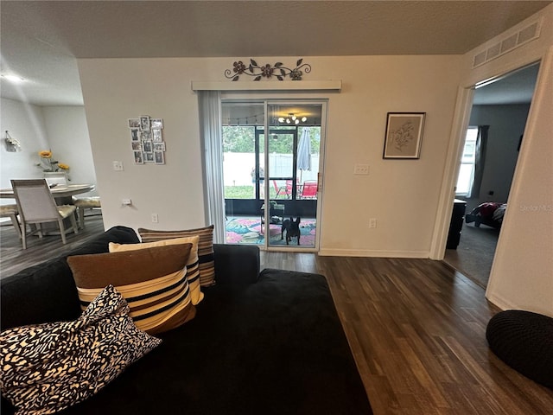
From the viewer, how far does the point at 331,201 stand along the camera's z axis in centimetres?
296

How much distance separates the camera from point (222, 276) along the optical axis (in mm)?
1607

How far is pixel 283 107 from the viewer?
2.87m

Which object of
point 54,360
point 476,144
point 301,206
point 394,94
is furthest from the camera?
point 476,144

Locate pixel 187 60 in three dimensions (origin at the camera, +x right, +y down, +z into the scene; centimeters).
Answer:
(-106, -174, 265)

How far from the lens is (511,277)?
194 centimetres

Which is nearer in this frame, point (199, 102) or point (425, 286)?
point (425, 286)

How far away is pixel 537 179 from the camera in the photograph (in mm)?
1748

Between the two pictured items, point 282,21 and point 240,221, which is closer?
point 282,21

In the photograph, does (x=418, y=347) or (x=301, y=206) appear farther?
(x=301, y=206)

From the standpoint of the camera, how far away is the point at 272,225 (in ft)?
11.0

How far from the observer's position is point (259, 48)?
2.40 metres

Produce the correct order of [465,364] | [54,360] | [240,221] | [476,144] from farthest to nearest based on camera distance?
[476,144], [240,221], [465,364], [54,360]

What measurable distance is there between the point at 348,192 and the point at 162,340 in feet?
8.28

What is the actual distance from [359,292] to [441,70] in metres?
2.65

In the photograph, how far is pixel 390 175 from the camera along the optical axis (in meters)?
2.84

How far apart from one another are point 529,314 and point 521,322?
157 millimetres

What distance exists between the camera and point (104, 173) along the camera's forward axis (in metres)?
2.96

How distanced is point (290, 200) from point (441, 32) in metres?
2.31

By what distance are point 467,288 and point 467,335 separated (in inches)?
31.8

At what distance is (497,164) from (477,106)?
4.44ft

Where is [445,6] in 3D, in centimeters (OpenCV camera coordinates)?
(128, -152, 169)

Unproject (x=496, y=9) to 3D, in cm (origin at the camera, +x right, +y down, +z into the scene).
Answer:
(171, -153, 174)
